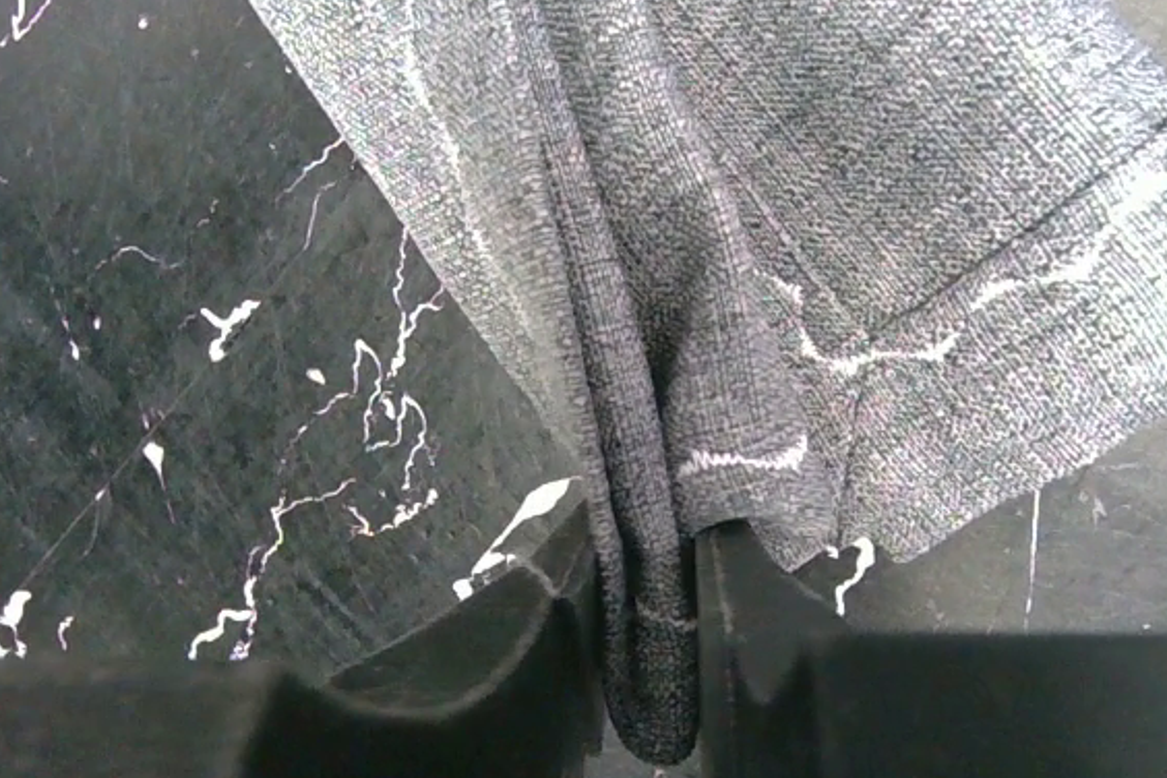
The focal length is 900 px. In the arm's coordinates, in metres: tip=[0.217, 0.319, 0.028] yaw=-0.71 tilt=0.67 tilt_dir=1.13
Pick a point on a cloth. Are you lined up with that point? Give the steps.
Cloth: pixel (853, 241)
Going straight down, the gripper lands at: (669, 484)
Error right in the picture ≈ 0.031 m
Error up in the picture ≈ 0.044 m
Picture right, in the arm's axes = (cos(yaw), sin(yaw)) = (cos(-0.71), sin(-0.71)) = (0.758, -0.652)
Picture up, in the arm's axes = (-sin(yaw), cos(yaw)) = (0.652, 0.758)
Move = error right × picture right + error up × picture up = 0.031 × (0.758, -0.652) + 0.044 × (0.652, 0.758) = (0.052, 0.013) m
Target = tip + move = (0.217, 0.319) + (0.052, 0.013) = (0.269, 0.332) m
Length of the move = √(0.052² + 0.013²) = 0.054 m
Lined up (within 0.02 m)? 0.054 ≥ 0.02, so no
